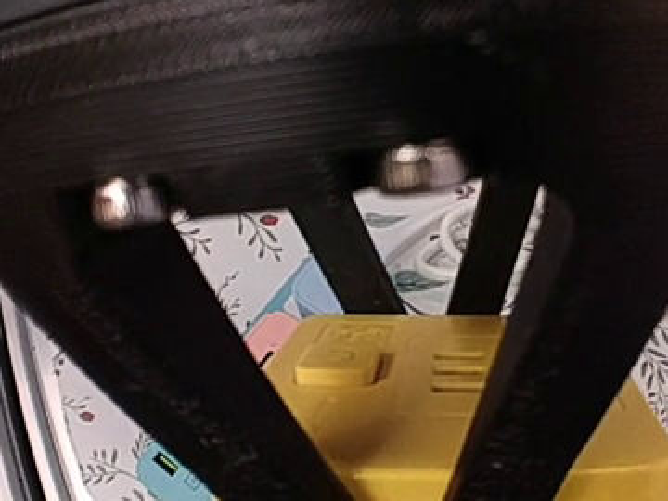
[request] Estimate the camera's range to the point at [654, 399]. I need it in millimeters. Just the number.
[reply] 302
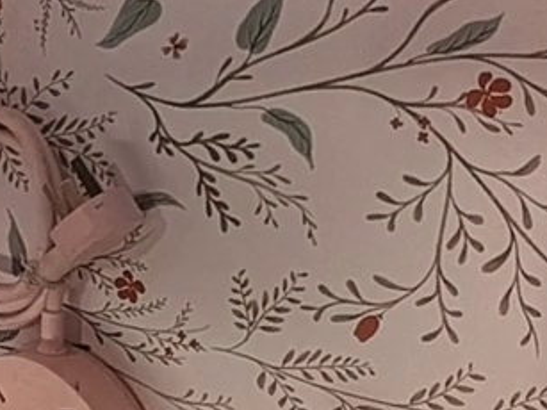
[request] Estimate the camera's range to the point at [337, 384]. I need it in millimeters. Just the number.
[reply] 223
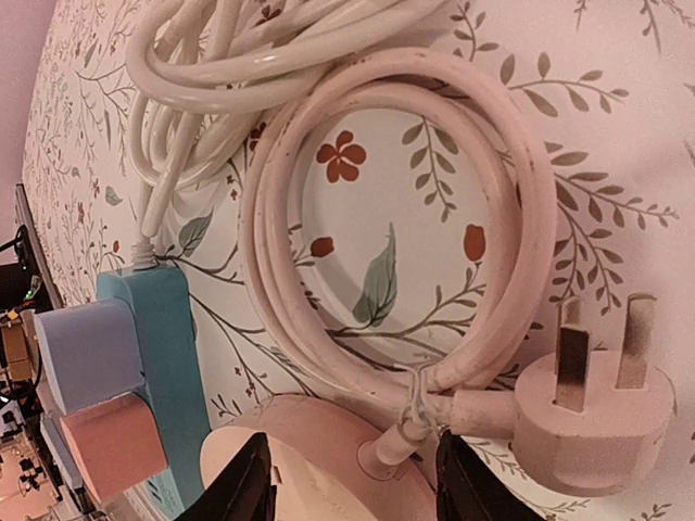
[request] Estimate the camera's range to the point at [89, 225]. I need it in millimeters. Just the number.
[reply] 237
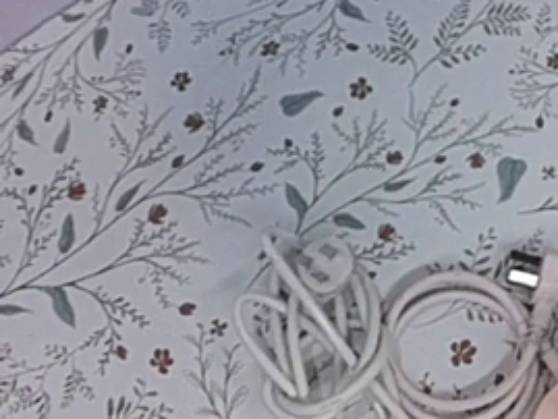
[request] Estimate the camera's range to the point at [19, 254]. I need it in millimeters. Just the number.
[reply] 528
